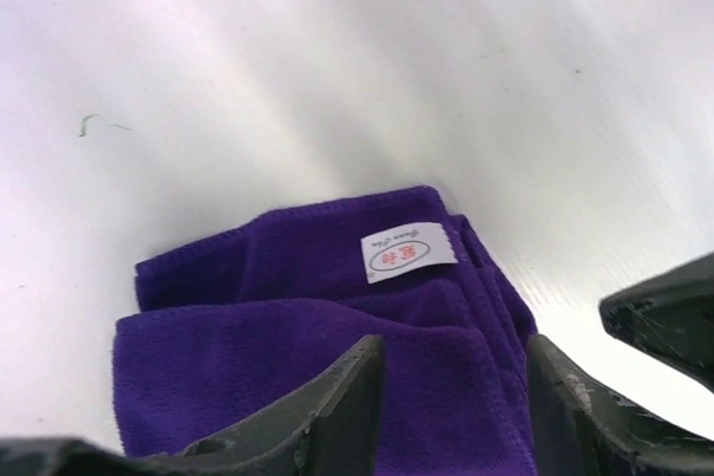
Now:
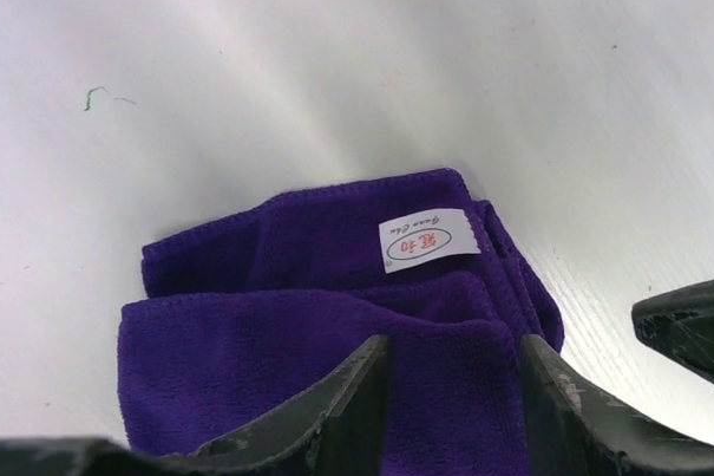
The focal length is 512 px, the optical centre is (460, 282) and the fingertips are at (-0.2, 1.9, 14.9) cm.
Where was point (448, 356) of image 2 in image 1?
[428, 355]
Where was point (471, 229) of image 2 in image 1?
[448, 241]
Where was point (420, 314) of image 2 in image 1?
[402, 319]
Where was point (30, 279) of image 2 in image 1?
[24, 298]
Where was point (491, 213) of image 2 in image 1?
[467, 226]
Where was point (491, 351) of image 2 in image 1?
[468, 350]
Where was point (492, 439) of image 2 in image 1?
[470, 429]
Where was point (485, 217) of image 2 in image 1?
[461, 230]
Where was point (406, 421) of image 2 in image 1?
[388, 415]
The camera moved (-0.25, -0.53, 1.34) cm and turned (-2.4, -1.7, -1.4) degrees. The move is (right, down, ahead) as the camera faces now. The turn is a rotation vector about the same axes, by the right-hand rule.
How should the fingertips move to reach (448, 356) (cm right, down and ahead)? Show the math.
Match in image 1: (428, 355)
Lens distortion: small
With the camera's turn undone = (428, 355) rotated by (2.4, 1.7, 1.4) degrees = (442, 333)
Disparity in y = 333 − 356 = -23 px
Pixels from centre = 333 − 282 = 51 px
Depth = (focal length × move down − pixels from centre × move ahead) / disparity = (512 × (-0.53) − 51 × 1.34) / (-23) = (-271.36 − 68.34) / (-23) = -339.7 / (-23) = 14.8 cm
Right of the camera = (x − centre x) × depth / focal length = (448 − 460) × 14.8 / 512 = -0.3 cm
Down from the camera = (y − centre y) × depth / focal length = (356 − 282) × 14.8 / 512 = 2.1 cm
From the fingertips = (right, down, depth) − fingertips = (-0.3, 2.1, 14.8) − (-0.2, 1.9, 14.9) = (-0.1, 0.2, -0.1) cm
Would closing now pinch that exact spot? yes
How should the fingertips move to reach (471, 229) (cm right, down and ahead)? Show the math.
Match in image 1: (448, 241)
Lens distortion: small
With the camera's turn undone = (448, 241) rotated by (2.4, 1.7, 1.4) degrees = (464, 219)
Disparity in y = 219 − 229 = -10 px
Pixels from centre = 219 − 282 = -63 px
Depth = (focal length × move down − pixels from centre × move ahead) / disparity = (512 × (-0.53) − (-63) × 1.34) / (-10) = (-271.36 − (-84.42)) / (-10) = -186.94 / (-10) = 18.7 cm
Right of the camera = (x − centre x) × depth / focal length = (471 − 460) × 18.7 / 512 = 0.4 cm
Down from the camera = (y − centre y) × depth / focal length = (229 − 282) × 18.7 / 512 = -1.9 cm
From the fingertips = (right, down, depth) − fingertips = (0.4, -1.9, 18.7) − (-0.2, 1.9, 14.9) = (0.6, -3.8, 3.8) cm
Would closing now pinch that exact spot? no
